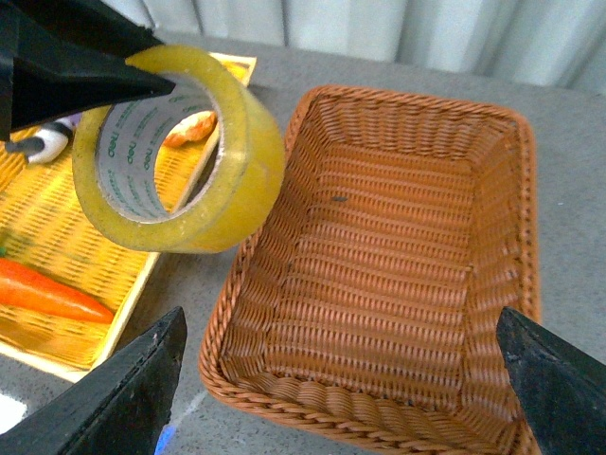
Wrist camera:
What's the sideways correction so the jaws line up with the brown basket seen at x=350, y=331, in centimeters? 3.3 cm right, approximately.
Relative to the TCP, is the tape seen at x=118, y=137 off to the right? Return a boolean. false
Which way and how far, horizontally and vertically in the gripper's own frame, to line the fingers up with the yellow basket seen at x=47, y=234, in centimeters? The alignment correction needed for the yellow basket seen at x=47, y=234 in gripper coordinates is 28.9 cm left and 13.8 cm down.
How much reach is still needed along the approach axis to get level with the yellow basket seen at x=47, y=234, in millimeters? Roughly 276 mm ahead of the tips.
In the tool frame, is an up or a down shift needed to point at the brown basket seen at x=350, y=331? In the end effector's frame, pointing straight at the brown basket seen at x=350, y=331 requires the gripper to move down.
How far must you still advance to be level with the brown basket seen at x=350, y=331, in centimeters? About 16.9 cm, forward only.
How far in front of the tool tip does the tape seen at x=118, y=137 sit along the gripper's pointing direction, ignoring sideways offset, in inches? 5.5 in forward.
